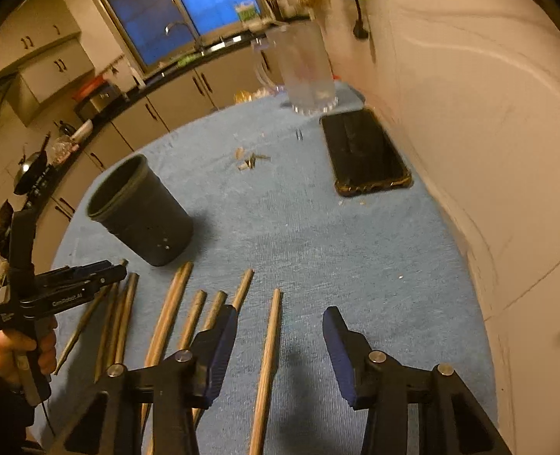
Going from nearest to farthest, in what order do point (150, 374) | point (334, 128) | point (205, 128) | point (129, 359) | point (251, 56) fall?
point (150, 374), point (129, 359), point (334, 128), point (205, 128), point (251, 56)

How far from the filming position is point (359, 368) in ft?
0.219

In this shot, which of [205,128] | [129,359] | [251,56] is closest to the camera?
[129,359]

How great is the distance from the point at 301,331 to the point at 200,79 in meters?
1.446

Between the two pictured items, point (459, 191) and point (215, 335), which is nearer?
point (215, 335)

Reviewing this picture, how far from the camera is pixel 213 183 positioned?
11.66 inches

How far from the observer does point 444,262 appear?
15.5 centimetres

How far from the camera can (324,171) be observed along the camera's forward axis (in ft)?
0.825

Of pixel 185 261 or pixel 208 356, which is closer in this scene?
pixel 208 356

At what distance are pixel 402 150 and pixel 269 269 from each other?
19.8 cm

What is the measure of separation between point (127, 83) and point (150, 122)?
69.7cm

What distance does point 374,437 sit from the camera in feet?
0.124

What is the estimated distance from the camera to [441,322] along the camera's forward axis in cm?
13.0

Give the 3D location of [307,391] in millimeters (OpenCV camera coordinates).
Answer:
(19, 108, 130)

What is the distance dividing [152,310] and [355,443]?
216 millimetres

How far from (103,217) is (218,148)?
8.90 inches

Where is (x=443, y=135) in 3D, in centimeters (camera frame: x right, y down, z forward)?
(25.8, -15.3, 29.1)

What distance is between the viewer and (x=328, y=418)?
11.4cm

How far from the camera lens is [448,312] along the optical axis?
132 mm

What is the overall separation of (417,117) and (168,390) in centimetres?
50.0

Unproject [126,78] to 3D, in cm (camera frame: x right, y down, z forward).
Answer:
(-126.6, -130.1, 139.2)

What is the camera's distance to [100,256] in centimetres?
29.1

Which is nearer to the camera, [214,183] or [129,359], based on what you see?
[129,359]
